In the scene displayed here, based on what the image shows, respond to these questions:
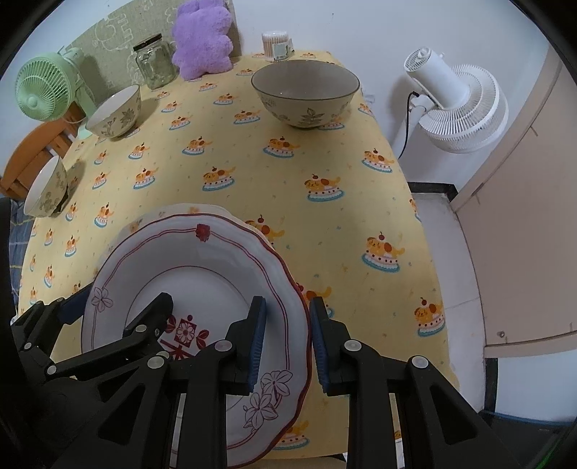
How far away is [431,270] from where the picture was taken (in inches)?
7.18

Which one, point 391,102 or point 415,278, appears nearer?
point 415,278

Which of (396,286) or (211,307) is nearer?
(211,307)

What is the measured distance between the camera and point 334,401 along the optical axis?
0.145m

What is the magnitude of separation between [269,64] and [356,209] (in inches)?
15.57

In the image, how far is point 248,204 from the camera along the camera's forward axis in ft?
0.711

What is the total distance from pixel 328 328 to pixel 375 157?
221 mm

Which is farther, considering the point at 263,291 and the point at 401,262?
the point at 401,262

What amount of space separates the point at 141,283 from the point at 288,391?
13.0cm

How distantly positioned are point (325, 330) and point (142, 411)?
0.077 metres

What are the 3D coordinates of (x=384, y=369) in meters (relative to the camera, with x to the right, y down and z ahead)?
(0.034, 0.042, 0.063)

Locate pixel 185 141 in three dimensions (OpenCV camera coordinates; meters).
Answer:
(-0.144, -0.150, 0.265)

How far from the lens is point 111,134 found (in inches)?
10.29

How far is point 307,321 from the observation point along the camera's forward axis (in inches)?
4.23

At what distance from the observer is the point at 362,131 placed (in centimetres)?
25.5

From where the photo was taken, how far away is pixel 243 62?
36.7cm

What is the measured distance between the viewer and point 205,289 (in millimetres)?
144
